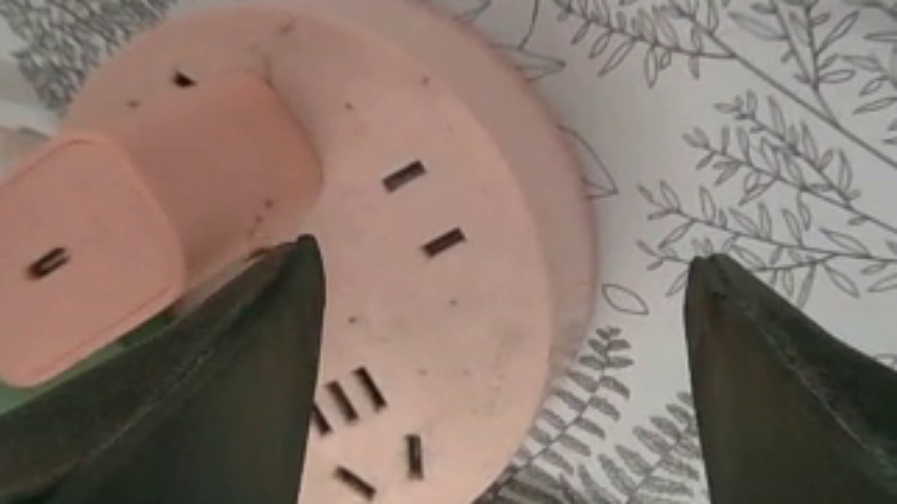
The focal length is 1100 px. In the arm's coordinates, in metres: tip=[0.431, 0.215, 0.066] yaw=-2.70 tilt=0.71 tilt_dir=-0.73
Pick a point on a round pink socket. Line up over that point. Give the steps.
Round pink socket: pixel (449, 218)
Going straight down, the gripper lands at: (584, 192)
Error right in the picture: about -0.017 m
Error up in the picture: about -0.002 m
Picture right, in the arm's axes = (cos(yaw), sin(yaw)) = (cos(-2.70), sin(-2.70)) = (-0.904, -0.427)
Picture up, in the arm's axes = (-sin(yaw), cos(yaw)) = (0.427, -0.904)
Move = error right * picture right + error up * picture up = -0.017 * (-0.904, -0.427) + (-0.002) * (0.427, -0.904) = (0.015, 0.009) m
Target = tip + move = (0.431, 0.215) + (0.015, 0.009) = (0.446, 0.224) m
Length of the move = sqrt(0.015^2 + 0.009^2) = 0.017 m
Lined up to begin with (within 0.02 m)? 0.017 < 0.02, so yes
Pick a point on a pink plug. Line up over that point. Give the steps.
Pink plug: pixel (140, 204)
Going straight down, the gripper lands at: (584, 192)
Error right in the picture: about -0.044 m
Error up in the picture: about 0.010 m
Picture right, in the arm's axes = (cos(yaw), sin(yaw)) = (cos(-2.70), sin(-2.70)) = (-0.904, -0.427)
Picture up, in the arm's axes = (-sin(yaw), cos(yaw)) = (0.427, -0.904)
Move = error right * picture right + error up * picture up = -0.044 * (-0.904, -0.427) + 0.010 * (0.427, -0.904) = (0.044, 0.010) m
Target = tip + move = (0.431, 0.215) + (0.044, 0.010) = (0.475, 0.225) m
Length of the move = sqrt(0.044^2 + 0.010^2) = 0.045 m
Lined up to begin with (within 0.02 m)? 0.045 >= 0.02, so no
